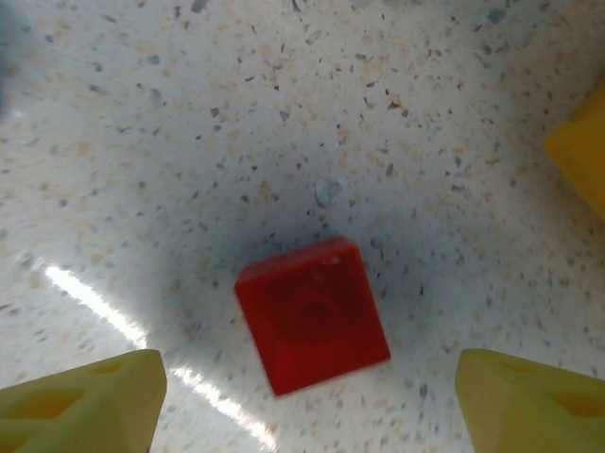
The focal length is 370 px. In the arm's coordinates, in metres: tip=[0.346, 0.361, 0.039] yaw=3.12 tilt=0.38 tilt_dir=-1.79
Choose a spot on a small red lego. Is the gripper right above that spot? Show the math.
Small red lego: pixel (312, 326)
Going straight down, the gripper lands at: (309, 366)
Offset right in the image: about 0.001 m
Offset up in the image: about 0.011 m
Image right, in the arm's axes = (cos(yaw), sin(yaw)) = (cos(3.12), sin(3.12)) = (-1.000, 0.022)
Image up, in the arm's axes = (-sin(yaw), cos(yaw)) = (-0.022, -1.000)
Move = offset right * image right + offset up * image up = 0.001 * (-1.000, 0.022) + 0.011 * (-0.022, -1.000) = (-0.001, -0.011) m
Target = tip + move = (0.346, 0.361) + (-0.001, -0.011) = (0.345, 0.350) m
Length of the move = sqrt((-0.001)^2 + (-0.011)^2) = 0.011 m
Lined up (within 0.02 m)? 0.011 < 0.02, so yes
